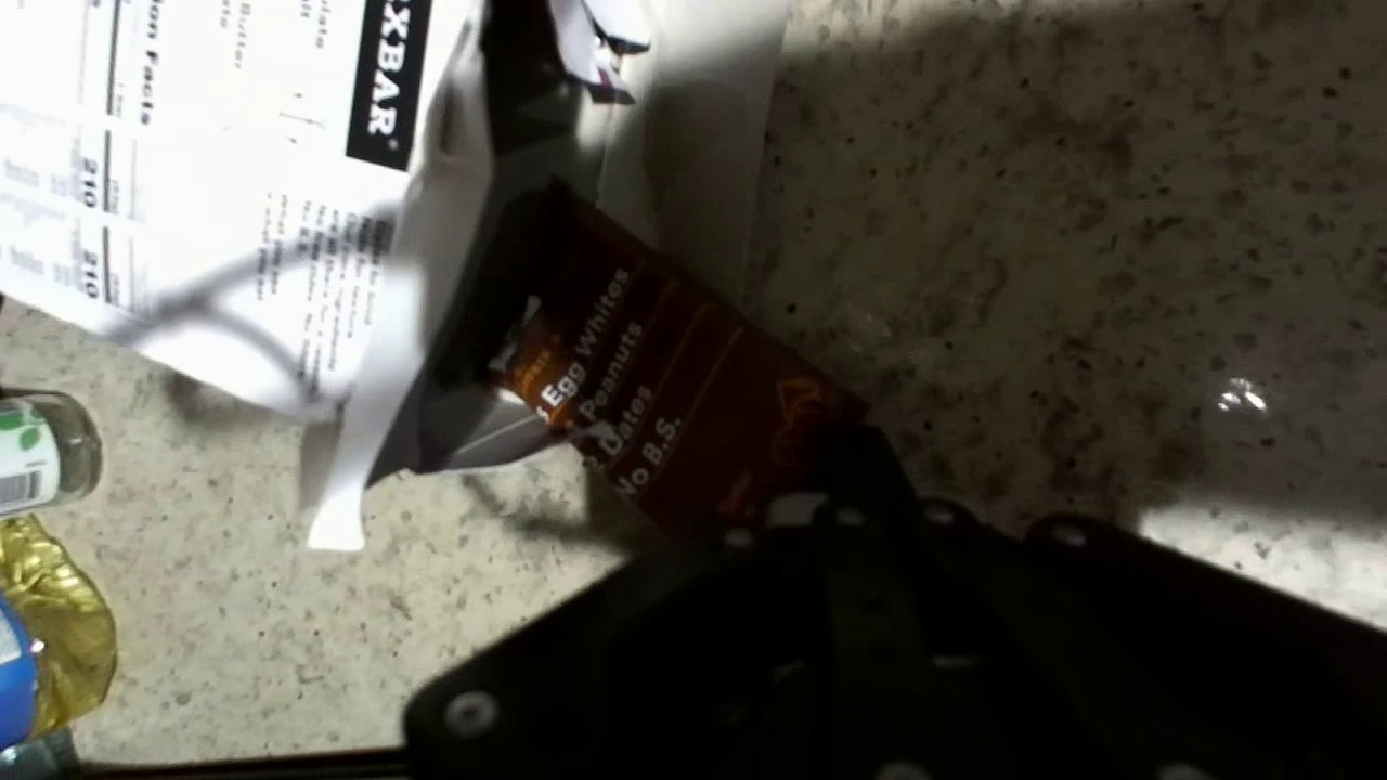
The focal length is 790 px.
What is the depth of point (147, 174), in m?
0.202
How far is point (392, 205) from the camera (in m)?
0.176
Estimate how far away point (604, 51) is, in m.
0.192
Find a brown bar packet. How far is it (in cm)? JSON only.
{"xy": [676, 393], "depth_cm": 17.6}
